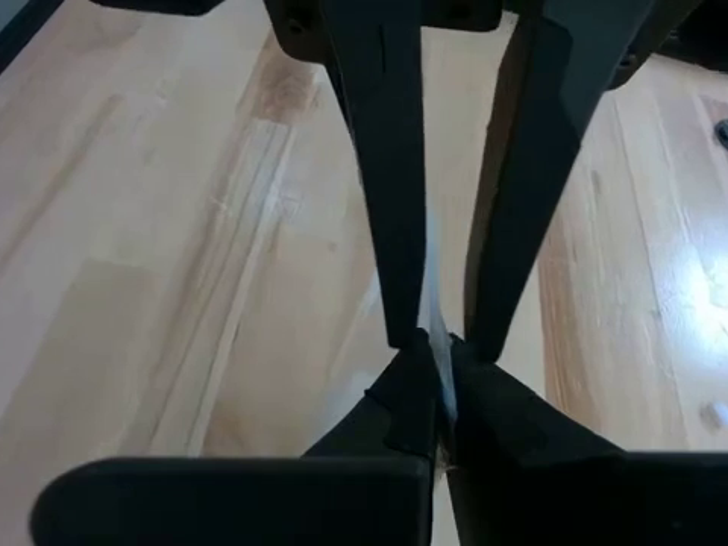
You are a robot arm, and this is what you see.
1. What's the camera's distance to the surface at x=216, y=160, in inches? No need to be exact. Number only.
13
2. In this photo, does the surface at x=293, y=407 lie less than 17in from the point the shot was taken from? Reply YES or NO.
YES.
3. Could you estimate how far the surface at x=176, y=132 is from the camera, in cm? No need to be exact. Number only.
35
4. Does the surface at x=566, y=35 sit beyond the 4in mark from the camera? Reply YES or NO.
NO.
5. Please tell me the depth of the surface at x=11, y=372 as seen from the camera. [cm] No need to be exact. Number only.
25
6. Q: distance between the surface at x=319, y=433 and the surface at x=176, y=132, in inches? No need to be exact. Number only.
9
